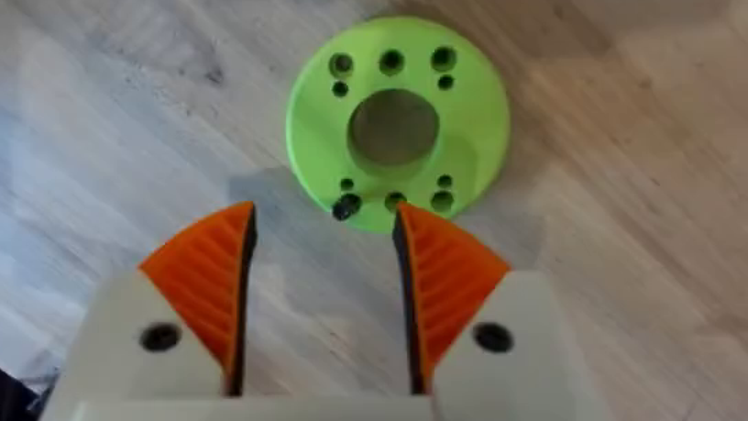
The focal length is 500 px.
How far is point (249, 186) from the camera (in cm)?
24.4
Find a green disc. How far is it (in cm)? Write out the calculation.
Position in the image: (398, 58)
Edge pixels: (288, 148), (505, 95)
Size in pixels = √((505 - 288)² + (148 - 95)²) = 223 px
Real size ≈ 8.8 cm
Depth = focal length × real size / size in pixels = 500 × 8.8 / 223 = 19.7 cm
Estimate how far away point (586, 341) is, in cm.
24.8
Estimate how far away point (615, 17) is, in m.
0.20
